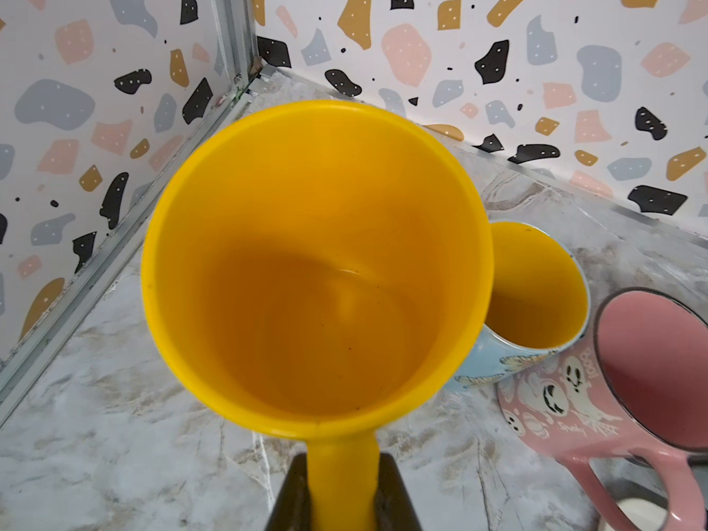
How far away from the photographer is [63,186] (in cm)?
30.5

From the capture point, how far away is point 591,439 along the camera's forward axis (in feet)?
0.70

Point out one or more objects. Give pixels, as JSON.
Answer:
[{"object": "yellow mug", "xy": [315, 270]}]

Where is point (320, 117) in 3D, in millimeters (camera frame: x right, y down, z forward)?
(-9, -38, 99)

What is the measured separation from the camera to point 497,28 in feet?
1.17

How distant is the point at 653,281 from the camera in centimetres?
38.0

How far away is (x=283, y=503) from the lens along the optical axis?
0.07 m

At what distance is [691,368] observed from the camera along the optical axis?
0.22m

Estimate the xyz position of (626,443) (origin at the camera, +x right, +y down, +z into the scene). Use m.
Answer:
(0.149, 0.091, 0.194)

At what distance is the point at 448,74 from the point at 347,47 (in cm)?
12.0

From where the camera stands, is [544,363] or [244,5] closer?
[544,363]

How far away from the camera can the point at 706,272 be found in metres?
0.40

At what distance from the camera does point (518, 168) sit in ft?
1.47

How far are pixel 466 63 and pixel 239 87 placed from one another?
277 millimetres

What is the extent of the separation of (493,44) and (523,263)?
0.786 feet

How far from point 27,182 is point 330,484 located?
0.34 m

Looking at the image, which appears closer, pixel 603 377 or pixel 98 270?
pixel 603 377
